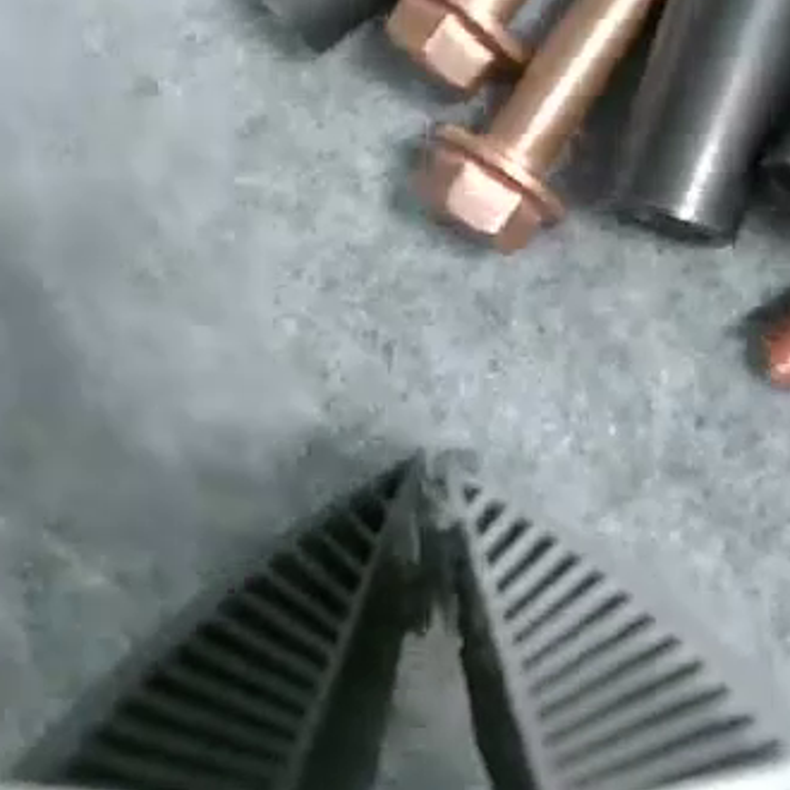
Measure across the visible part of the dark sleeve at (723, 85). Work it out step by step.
True size: about 1.6 cm
Edges: (649, 57), (779, 106)
Size in the image = sqrt((779 - 649)^2 + (106 - 57)^2) = 139 px
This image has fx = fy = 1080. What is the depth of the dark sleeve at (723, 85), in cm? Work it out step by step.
Depth = focal length * true size / size in the image = 1080 * 1.6 / 139 = 12.4 cm
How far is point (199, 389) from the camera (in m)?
0.15
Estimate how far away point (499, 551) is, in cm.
11.3
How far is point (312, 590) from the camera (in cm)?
10.9
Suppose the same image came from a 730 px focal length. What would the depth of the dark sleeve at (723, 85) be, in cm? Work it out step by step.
Depth = focal length * true size / size in the image = 730 * 1.6 / 139 = 8.4 cm
